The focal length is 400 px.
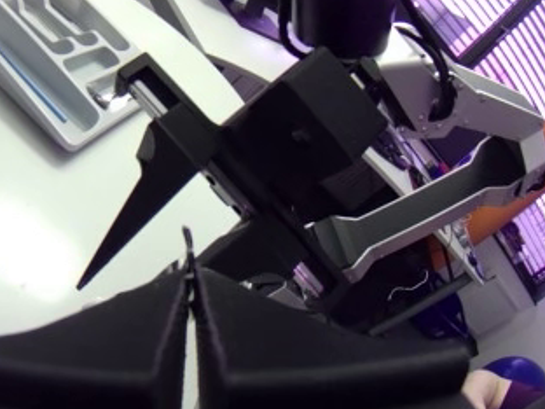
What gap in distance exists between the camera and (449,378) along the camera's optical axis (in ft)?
0.148

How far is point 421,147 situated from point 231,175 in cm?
221.6

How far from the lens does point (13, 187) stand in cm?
36.3

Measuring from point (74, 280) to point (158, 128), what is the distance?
0.275 m

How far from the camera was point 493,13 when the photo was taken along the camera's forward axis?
2.045m

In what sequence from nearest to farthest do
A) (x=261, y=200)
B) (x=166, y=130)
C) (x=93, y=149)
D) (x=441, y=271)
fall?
1. (x=166, y=130)
2. (x=261, y=200)
3. (x=93, y=149)
4. (x=441, y=271)

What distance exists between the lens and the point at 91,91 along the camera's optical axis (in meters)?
0.517

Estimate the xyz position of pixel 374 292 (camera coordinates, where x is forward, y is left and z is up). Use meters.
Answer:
(1.773, -0.484, -0.406)

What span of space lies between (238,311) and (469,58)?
2.670 meters

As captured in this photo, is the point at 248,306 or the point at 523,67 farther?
the point at 523,67

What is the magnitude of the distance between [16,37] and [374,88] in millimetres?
502

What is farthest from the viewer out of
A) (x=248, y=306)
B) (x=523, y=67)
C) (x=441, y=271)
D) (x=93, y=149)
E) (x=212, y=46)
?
(x=523, y=67)

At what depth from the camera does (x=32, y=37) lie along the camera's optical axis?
0.438 meters

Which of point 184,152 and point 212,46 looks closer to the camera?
point 184,152

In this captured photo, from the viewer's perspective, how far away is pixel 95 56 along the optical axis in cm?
55.1

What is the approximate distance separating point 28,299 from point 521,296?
3.685 metres

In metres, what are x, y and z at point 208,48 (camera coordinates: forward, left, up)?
(0.965, 0.156, 0.407)

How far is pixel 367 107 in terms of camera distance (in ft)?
0.495

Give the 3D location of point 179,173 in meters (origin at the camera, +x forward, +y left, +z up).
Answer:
(0.168, 0.040, 0.013)

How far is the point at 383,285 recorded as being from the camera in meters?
1.747

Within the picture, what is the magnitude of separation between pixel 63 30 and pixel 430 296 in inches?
70.08

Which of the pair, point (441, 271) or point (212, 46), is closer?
point (212, 46)

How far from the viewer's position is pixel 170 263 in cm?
47.7
